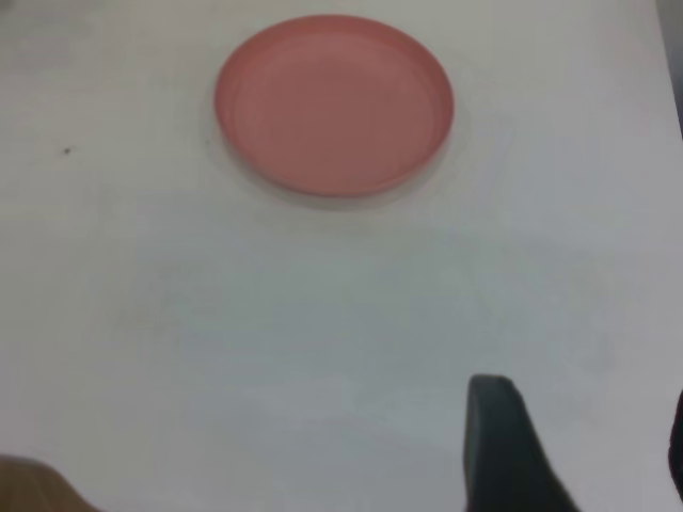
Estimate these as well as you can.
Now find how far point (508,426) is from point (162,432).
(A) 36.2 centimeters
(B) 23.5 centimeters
A
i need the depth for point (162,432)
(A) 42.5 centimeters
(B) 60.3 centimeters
A
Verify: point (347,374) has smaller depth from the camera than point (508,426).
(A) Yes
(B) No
B
